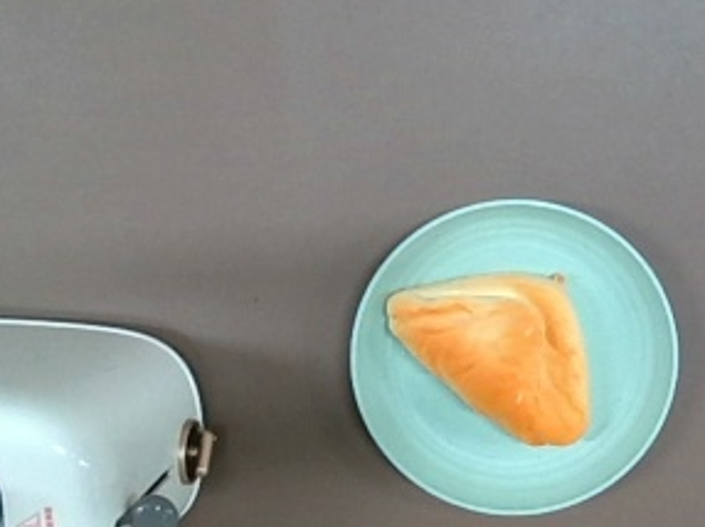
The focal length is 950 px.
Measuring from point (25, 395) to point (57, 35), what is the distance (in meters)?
0.229

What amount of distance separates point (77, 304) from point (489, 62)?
29.8 cm

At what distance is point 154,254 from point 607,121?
11.44 inches

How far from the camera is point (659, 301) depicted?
0.559 metres

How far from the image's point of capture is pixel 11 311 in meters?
0.635

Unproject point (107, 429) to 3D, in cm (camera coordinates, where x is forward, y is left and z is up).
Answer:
(49.5, 12.2, -8.5)

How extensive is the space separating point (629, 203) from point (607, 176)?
0.070 feet

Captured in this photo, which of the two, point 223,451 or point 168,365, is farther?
point 223,451

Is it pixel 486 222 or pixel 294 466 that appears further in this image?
pixel 294 466

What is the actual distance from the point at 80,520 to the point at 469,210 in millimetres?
276

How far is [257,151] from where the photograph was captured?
0.595 m

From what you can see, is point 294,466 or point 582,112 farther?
point 294,466

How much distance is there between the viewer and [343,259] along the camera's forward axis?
598 millimetres

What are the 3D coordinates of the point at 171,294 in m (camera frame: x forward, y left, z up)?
(0.618, 0.112, -0.020)

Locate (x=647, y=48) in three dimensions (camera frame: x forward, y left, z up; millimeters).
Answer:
(551, -173, 127)

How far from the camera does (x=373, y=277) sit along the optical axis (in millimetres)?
597

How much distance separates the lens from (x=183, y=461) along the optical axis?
574 mm

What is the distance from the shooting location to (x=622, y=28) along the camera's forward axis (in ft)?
1.809

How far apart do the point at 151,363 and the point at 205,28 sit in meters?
0.200

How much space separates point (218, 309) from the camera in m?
0.615

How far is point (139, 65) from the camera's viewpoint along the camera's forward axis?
0.598m
